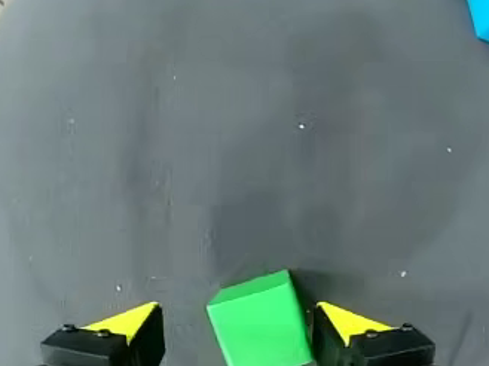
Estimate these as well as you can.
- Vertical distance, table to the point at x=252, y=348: 3cm.
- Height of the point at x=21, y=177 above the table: 0cm.
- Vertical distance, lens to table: 13cm.
